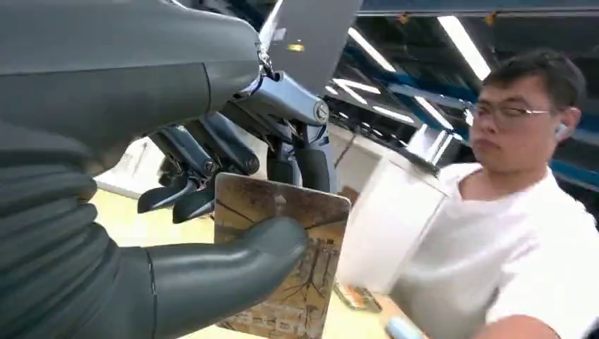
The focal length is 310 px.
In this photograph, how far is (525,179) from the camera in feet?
1.94

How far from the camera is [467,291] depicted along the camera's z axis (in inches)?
23.17

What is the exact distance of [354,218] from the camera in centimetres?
49.9

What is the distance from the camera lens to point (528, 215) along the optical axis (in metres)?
0.56

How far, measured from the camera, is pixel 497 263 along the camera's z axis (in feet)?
1.85

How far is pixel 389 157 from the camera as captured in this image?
0.49 metres

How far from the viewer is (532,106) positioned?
1.763 ft

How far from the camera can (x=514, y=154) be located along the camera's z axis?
575 mm

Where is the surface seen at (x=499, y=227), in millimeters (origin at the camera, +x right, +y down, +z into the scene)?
(385, 107, 584)

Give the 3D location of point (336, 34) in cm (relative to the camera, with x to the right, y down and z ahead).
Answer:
(7.1, -25.4, 56.4)

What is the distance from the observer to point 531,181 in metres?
0.59

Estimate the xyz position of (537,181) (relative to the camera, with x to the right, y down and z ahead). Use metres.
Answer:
(0.464, 0.018, 0.591)
